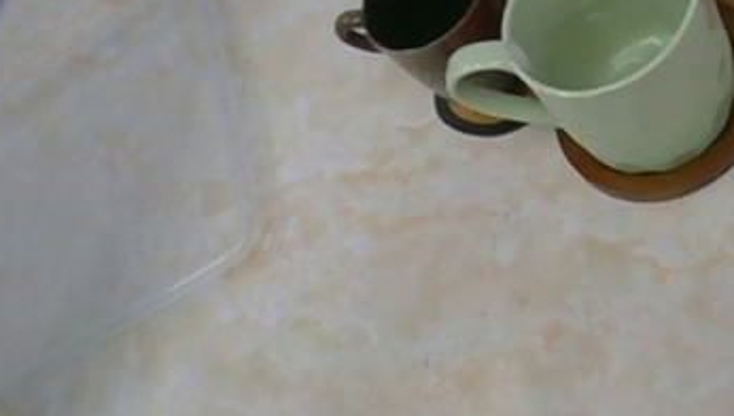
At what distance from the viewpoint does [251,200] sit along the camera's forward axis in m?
0.60

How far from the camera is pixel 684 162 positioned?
426 millimetres

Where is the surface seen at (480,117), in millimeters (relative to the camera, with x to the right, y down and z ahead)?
(65, -50, 521)

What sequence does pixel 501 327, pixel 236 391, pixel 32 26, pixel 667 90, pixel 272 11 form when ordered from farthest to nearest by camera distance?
pixel 32 26, pixel 272 11, pixel 236 391, pixel 501 327, pixel 667 90

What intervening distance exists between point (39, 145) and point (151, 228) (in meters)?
0.16

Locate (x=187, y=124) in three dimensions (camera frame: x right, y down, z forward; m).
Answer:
(-0.116, -0.054, 0.660)

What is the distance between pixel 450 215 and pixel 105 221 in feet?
0.90

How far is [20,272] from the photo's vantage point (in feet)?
2.31

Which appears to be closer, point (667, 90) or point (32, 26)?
point (667, 90)

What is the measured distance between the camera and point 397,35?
0.48 m

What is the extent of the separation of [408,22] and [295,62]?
15.5 cm

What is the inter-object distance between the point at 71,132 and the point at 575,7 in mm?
432

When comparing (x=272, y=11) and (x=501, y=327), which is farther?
(x=272, y=11)

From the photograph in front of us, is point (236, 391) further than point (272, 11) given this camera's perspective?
No

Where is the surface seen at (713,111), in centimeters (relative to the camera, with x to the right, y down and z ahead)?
(15.7, -4.5, 40.3)

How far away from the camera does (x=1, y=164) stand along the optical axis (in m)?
0.76

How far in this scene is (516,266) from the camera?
0.47 metres

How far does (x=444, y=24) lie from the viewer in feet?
1.60

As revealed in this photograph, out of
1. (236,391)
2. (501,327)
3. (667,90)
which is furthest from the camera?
(236,391)

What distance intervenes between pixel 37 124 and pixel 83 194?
9.6 cm

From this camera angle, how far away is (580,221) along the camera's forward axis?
1.511 feet

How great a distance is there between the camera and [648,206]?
0.44 metres

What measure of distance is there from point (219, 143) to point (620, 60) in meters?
0.29
